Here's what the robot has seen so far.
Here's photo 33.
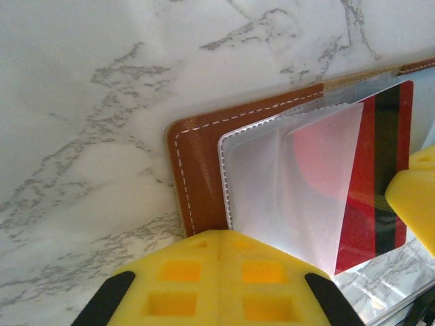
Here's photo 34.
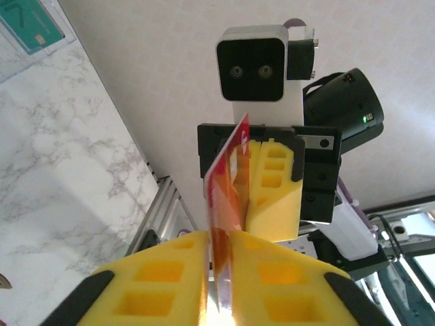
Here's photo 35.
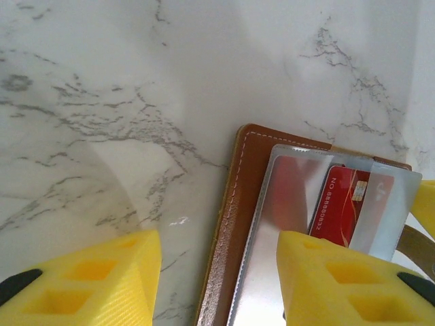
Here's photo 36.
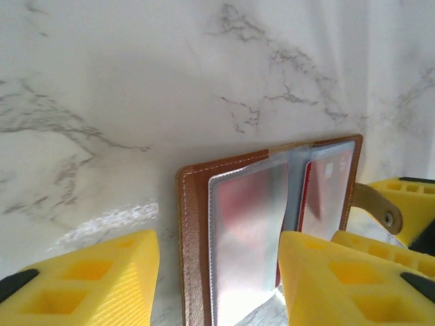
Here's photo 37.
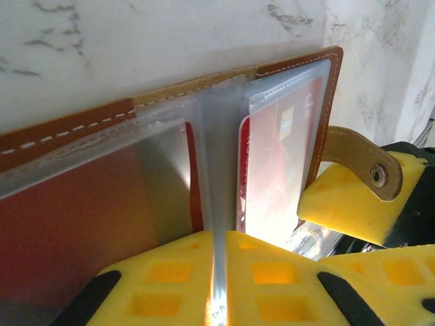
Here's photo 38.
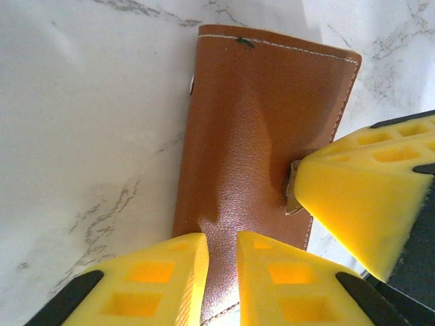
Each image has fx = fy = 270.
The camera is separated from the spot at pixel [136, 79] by 7.2 centimeters.
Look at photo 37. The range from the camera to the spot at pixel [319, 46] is 11.4 centimeters.
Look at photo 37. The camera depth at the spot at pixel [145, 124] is 6.7 centimeters.
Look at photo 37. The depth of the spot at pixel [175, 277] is 7.1 centimeters.
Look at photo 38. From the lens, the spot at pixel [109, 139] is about 7.2 centimeters away.
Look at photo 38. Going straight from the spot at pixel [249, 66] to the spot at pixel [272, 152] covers 3.2 centimeters.
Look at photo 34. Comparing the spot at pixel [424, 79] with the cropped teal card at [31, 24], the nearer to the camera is the cropped teal card at [31, 24].
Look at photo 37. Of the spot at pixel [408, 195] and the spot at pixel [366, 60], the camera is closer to the spot at pixel [408, 195].
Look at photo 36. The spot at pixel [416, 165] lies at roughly 30.3 centimeters from the camera.
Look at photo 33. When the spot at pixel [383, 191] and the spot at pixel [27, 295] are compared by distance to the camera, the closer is the spot at pixel [27, 295].
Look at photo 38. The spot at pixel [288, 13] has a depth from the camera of 9.9 centimeters.
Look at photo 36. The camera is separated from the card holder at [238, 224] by 13.5 centimeters.
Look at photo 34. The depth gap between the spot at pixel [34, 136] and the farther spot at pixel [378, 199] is 35.7 centimeters.
